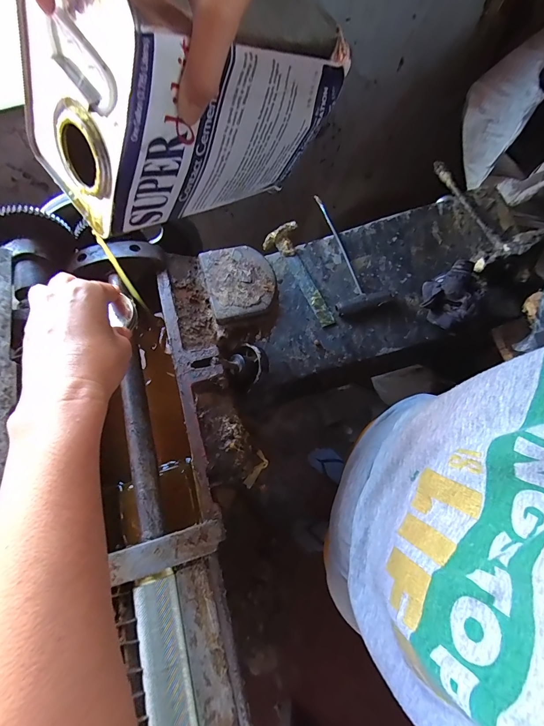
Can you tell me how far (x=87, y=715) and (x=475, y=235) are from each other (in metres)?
0.724

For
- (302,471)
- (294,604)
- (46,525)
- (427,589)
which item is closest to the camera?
(46,525)

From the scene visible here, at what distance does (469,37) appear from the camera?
0.772m

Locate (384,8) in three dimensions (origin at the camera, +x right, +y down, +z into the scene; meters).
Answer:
(0.198, -0.626, 0.587)

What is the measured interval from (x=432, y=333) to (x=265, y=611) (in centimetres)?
105.3

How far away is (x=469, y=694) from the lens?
0.474 feet

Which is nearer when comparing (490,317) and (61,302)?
(61,302)

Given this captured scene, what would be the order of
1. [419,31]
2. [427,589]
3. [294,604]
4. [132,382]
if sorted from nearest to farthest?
[427,589], [132,382], [419,31], [294,604]

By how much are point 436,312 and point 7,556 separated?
57.6 cm

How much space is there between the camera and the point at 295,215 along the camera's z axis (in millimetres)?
980

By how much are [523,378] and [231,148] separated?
266 mm

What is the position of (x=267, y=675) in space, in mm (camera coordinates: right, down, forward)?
(-14, 964, 1025)

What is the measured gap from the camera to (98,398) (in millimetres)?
192

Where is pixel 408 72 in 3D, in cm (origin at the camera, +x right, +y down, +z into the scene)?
(30.8, -65.8, 75.4)

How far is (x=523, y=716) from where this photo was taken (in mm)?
131

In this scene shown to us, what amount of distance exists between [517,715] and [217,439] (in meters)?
0.248

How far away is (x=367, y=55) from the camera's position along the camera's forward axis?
64.3 centimetres

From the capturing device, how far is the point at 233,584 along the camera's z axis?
1.102m

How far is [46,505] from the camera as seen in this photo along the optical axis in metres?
0.154

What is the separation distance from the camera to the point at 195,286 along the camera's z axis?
0.400 m

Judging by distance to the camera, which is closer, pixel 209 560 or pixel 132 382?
pixel 209 560

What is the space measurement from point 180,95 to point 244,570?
1253mm

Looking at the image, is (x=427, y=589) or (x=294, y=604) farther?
(x=294, y=604)
